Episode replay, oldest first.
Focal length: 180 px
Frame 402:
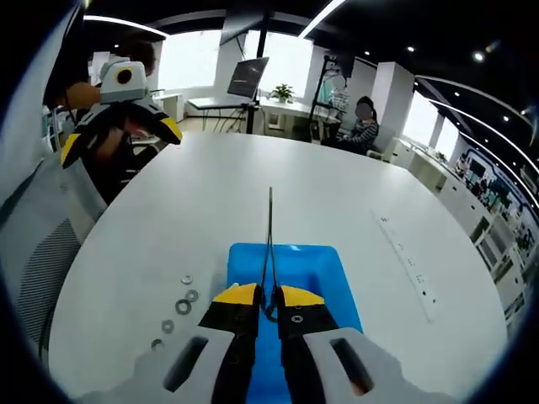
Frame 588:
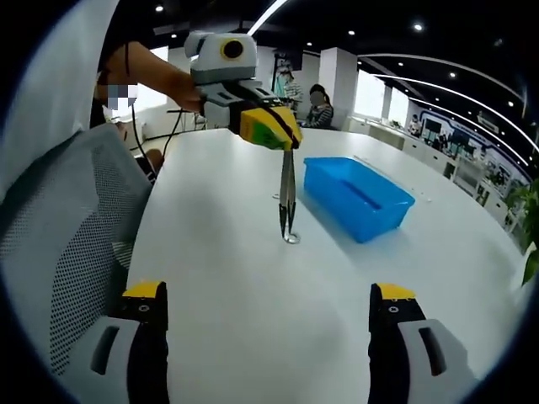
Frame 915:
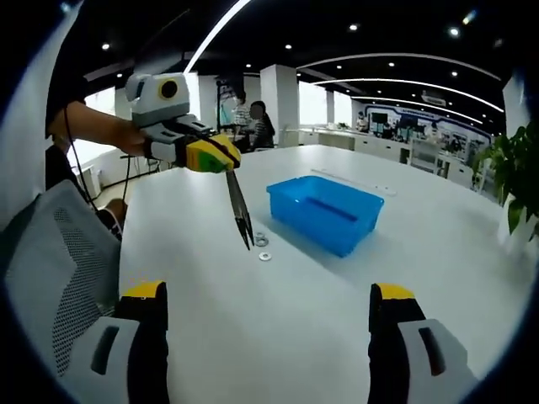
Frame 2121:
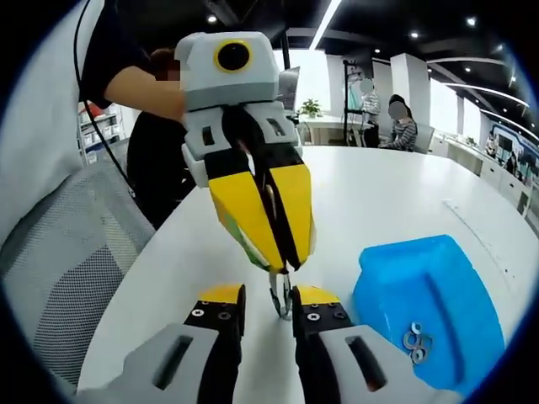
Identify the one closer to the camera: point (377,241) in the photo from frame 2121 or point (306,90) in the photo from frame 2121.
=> point (377,241) in the photo from frame 2121
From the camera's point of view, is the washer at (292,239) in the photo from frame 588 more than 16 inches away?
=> No
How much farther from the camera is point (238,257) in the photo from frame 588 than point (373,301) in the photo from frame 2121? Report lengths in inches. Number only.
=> 3.2
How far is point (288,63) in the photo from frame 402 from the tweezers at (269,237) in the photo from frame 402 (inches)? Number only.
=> 175.1
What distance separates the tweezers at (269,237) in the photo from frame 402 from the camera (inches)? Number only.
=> 10.4
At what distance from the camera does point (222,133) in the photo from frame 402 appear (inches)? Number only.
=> 26.1
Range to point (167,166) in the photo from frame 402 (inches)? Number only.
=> 15.4
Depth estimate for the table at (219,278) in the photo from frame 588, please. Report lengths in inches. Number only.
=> 6.1
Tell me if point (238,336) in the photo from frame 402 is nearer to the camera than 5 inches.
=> Yes
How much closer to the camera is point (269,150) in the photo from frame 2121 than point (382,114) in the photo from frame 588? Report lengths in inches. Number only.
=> 173.4
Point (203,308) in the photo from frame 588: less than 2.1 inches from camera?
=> No
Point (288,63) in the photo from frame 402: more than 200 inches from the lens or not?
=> No
